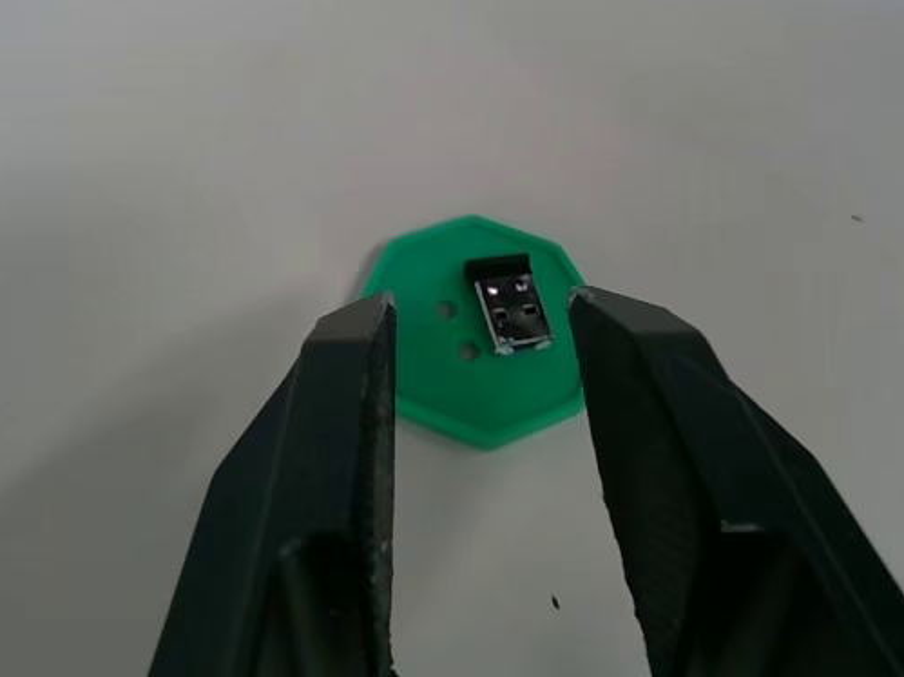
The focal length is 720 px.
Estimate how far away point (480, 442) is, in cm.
12.4
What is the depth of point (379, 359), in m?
0.078
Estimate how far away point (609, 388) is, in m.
0.084
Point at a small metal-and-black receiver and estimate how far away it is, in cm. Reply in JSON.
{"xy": [506, 305], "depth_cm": 14.0}
